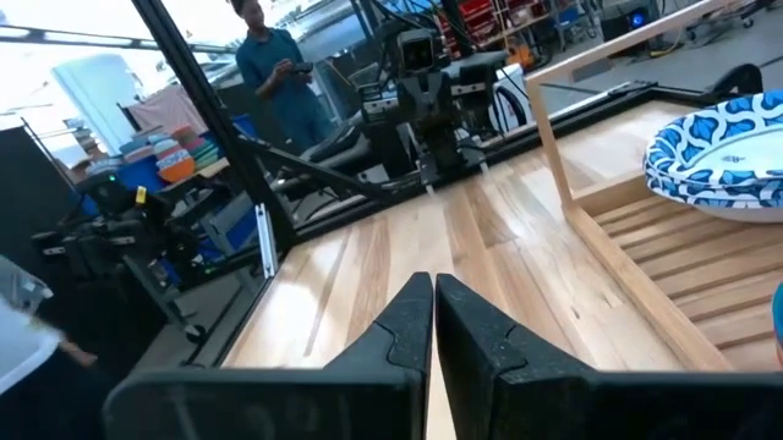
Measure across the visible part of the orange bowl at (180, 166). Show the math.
Physical size: about 20.0 cm
Edge pixels: (163, 178), (194, 164)
Apparent size = sqrt((194 - 163)^2 + (178 - 164)^2) = 34 px
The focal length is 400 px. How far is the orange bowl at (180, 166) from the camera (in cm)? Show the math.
Distance from the camera = focal length * physical size / apparent size = 400 * 20.0 / 34 = 235.3 cm
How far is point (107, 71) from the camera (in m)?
3.587
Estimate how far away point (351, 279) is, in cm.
58.0
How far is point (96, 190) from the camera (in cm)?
69.1
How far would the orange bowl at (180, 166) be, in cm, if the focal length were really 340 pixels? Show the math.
Distance from the camera = focal length * physical size / apparent size = 340 * 20.0 / 34 = 200.0 cm
